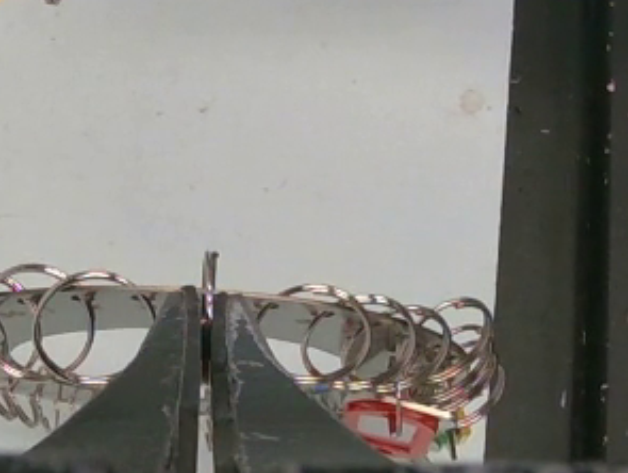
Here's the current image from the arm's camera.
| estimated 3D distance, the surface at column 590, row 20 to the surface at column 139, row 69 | 214mm |
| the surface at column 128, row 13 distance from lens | 402mm |
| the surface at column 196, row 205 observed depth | 364mm |
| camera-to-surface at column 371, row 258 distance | 355mm |
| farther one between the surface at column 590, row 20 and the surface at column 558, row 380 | the surface at column 590, row 20 |
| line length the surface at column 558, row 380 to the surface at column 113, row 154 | 211mm |
